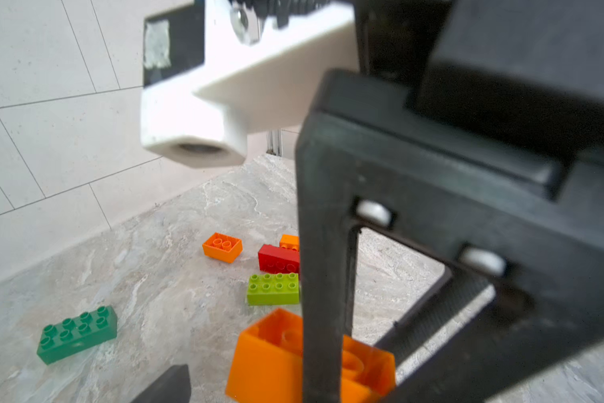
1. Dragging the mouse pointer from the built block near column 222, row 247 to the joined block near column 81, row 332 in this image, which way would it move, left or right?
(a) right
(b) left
(b) left
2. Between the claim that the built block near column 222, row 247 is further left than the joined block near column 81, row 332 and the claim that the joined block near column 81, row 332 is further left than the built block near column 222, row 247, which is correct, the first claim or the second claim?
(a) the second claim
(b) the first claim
(a) the second claim
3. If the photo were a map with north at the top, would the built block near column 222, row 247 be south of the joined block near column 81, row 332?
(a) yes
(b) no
(b) no
